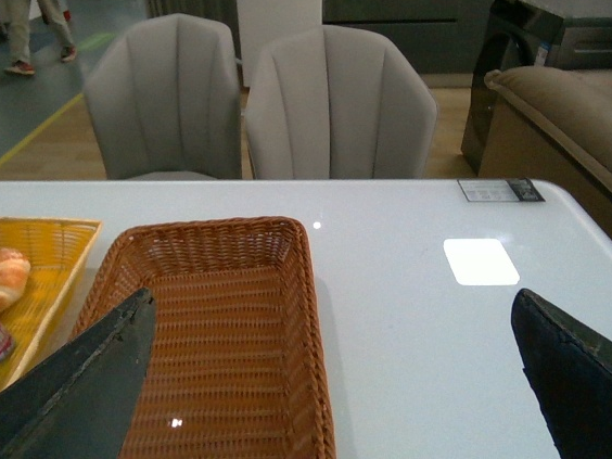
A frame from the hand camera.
Operator: How far left/right must the TCP travel to sit in line with the brown basket seen at (236,385)? (Unit: metres) Round it.
Robot: 0.07 to the left
Operator: Would moving the gripper 0.1 m in its pointing direction leave it still before the brown basket seen at (236,385)? Write 1 for yes and 0 for no.
Robot: 1
Operator: tell me up or down in the wrist image to point at the brown basket seen at (236,385)
Robot: down
